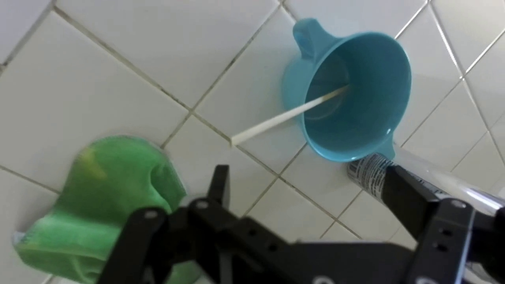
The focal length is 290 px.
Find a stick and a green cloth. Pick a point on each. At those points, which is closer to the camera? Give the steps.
Stick: at (270, 123), depth ~ 26.6 cm
Green cloth: at (121, 178), depth ~ 22.3 cm
Depths: 22.3 < 26.6
Closer to the camera: green cloth
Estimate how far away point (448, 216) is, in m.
0.104
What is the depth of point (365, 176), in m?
0.286
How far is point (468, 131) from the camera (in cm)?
37.5
